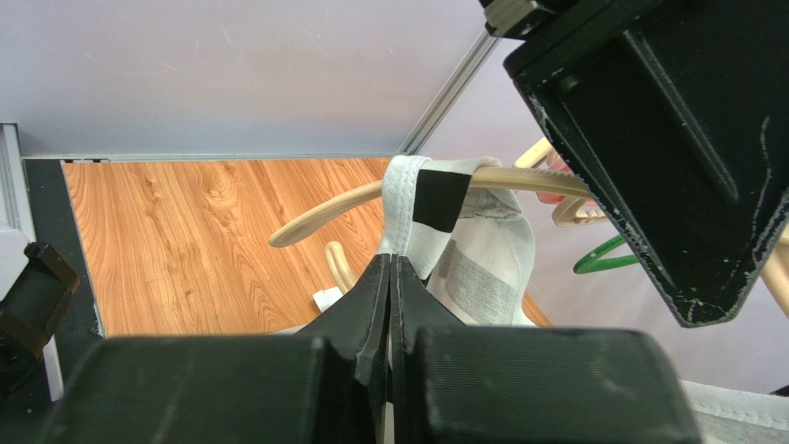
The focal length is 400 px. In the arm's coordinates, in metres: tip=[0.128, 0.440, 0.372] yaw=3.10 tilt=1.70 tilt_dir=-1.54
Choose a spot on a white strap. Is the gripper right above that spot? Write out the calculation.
White strap: at (421, 204)
Where the gripper would land: (387, 266)
Gap right in the image ~ -0.002 m
Gap up in the image ~ 0.005 m
Image right, in the arm's axes = (cos(yaw), sin(yaw)) = (cos(3.10), sin(3.10)) = (-0.999, 0.042)
Image up, in the arm's axes = (-sin(yaw), cos(yaw)) = (-0.042, -0.999)
Move = gap right * image right + gap up * image up = -0.002 * (-0.999, 0.042) + 0.005 * (-0.042, -0.999) = (0.002, -0.005) m
Target = tip + move = (0.128, 0.440) + (0.002, -0.005) = (0.130, 0.435) m
Length of the move = sqrt(0.002**2 + (-0.005)**2) = 0.005 m
Lined up (within 0.02 m)? 0.005 < 0.02, so yes
